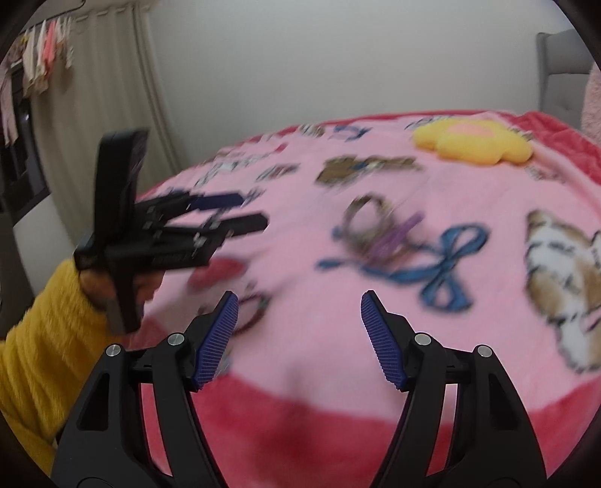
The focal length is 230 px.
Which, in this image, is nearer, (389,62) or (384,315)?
(384,315)

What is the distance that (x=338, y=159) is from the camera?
54.0 centimetres

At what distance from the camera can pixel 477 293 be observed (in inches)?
5.86

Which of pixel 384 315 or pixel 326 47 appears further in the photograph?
pixel 326 47

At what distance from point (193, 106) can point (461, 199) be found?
2190mm

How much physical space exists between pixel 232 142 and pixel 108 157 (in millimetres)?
1853

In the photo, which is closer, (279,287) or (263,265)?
(279,287)

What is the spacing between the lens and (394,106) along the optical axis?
1051mm

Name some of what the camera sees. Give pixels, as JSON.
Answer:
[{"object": "curtain", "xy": [93, 94]}, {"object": "bracelet", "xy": [251, 312]}]

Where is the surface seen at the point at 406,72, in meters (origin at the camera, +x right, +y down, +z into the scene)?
(0.572, -0.875, 0.900)

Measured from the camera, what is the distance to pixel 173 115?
1.878 metres

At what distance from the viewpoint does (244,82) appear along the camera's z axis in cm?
137.5

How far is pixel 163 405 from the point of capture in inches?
1.71

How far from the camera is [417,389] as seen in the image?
50 mm

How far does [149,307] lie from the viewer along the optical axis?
0.265 meters

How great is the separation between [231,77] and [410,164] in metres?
1.616

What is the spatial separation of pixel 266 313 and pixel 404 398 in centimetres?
14.3

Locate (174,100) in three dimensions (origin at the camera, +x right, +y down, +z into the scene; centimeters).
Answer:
(-123.7, -135.7, 174.9)
